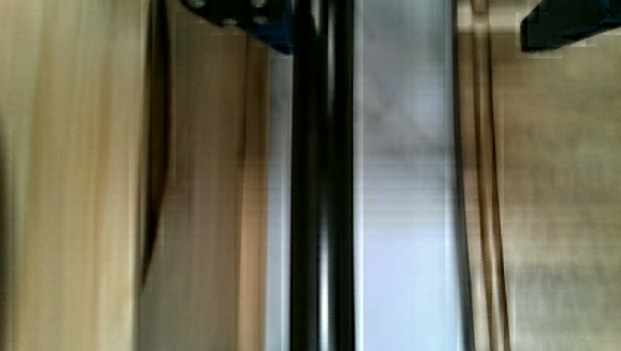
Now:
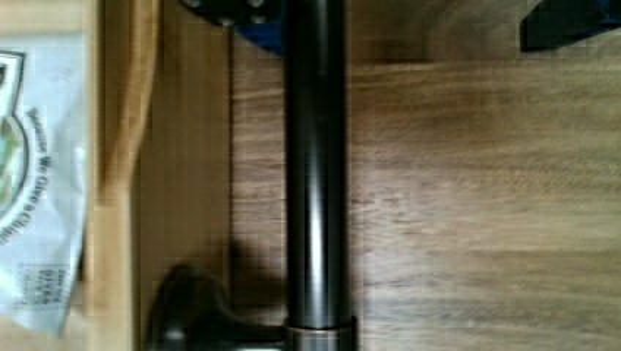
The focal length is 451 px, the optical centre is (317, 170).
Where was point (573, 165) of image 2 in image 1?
out of view
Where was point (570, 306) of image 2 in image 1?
out of view
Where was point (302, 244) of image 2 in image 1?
moved
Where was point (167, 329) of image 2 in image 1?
out of view
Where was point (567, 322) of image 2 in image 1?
out of view
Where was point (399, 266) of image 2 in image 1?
out of view
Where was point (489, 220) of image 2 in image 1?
out of view
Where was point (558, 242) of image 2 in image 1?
out of view
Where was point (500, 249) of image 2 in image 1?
out of view
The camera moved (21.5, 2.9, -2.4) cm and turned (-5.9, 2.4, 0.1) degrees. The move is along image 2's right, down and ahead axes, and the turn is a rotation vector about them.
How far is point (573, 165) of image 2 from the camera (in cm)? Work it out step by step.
Match in image 1: out of view, so can't triangulate
Depth by eye ≈ 20.2 cm
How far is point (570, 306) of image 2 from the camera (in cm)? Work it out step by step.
Match in image 1: out of view, so can't triangulate
Depth by eye ≈ 19.9 cm
